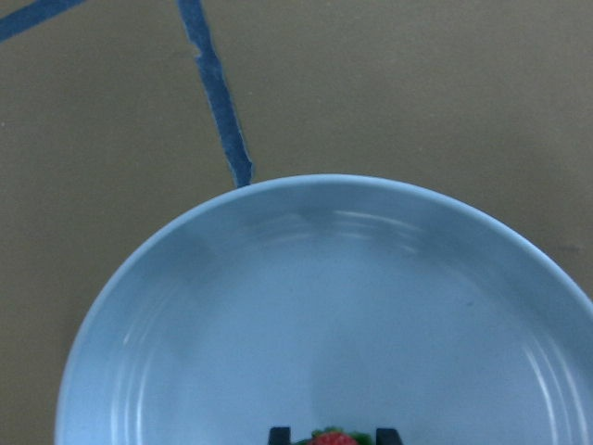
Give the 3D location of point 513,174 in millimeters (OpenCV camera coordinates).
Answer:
(77, -16, 152)

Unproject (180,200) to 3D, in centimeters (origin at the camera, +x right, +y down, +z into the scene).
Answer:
(-4.8, -0.8, 17.5)

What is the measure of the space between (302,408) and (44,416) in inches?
4.59

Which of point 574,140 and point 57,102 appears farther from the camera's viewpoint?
point 57,102

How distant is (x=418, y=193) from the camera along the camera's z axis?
13.2 centimetres

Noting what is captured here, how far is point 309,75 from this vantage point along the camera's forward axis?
6.50 inches

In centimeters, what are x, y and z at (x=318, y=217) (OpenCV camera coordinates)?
(0.7, -0.1, 15.1)

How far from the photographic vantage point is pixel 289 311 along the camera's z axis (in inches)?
6.39

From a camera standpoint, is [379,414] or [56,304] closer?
[379,414]

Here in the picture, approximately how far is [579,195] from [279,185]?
104 mm

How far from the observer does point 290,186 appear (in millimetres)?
140

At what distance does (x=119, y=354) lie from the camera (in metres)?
0.16

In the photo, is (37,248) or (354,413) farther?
(37,248)

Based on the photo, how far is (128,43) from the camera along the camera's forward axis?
0.18 metres

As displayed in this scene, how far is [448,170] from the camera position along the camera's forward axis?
0.513 feet

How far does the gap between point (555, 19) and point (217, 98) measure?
127mm

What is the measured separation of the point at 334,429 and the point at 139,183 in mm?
124

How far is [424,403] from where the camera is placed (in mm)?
155

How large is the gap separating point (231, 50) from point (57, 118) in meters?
0.08

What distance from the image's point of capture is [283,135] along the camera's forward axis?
0.549ft

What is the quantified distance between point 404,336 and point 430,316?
0.01 meters
